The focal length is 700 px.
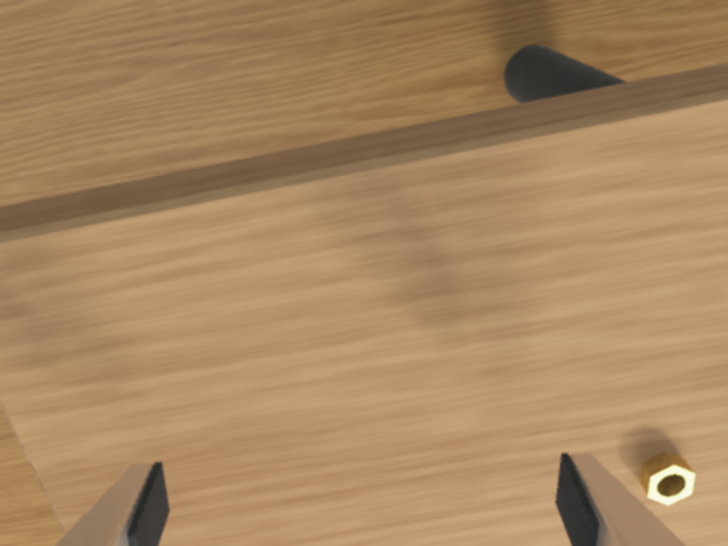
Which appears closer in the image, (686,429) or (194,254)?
(194,254)

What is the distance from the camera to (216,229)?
17.4 cm

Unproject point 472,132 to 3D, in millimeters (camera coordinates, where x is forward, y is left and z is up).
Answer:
(175, -27, 35)

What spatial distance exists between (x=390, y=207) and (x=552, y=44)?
1.00 meters

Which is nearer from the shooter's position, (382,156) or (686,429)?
(382,156)

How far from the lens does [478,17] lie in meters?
1.05

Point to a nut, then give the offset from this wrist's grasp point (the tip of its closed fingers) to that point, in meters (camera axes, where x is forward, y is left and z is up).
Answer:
[669,486], offset (0.030, -0.092, -0.010)

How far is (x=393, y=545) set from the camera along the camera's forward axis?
22.0cm

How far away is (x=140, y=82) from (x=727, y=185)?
1026 millimetres

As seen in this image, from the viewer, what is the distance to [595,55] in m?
1.08

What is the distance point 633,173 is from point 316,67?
954 mm

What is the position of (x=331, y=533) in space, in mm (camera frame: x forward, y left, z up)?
(217, 10, -80)

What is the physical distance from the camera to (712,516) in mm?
222

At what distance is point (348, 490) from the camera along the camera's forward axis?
210mm

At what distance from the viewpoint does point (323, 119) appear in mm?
1105

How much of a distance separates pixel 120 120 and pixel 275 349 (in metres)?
1.00

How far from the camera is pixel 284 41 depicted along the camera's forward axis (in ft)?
3.46
